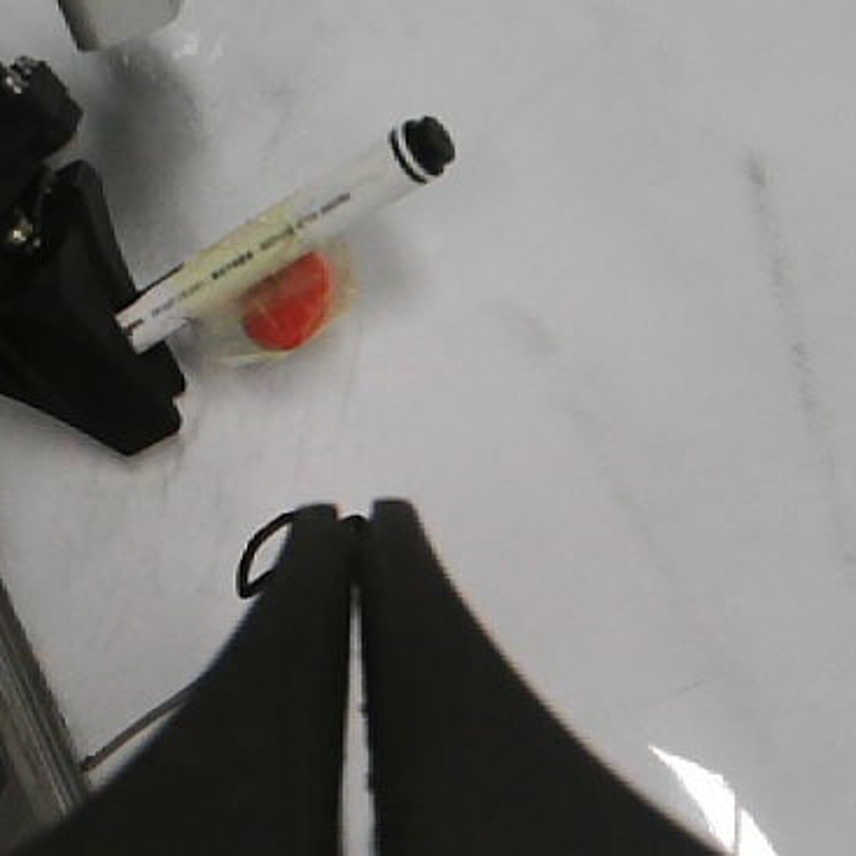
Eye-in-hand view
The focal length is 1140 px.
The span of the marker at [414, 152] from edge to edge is 0.6 inches.
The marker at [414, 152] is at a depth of 11.3 inches.
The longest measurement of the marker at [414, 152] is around 4.0 inches.
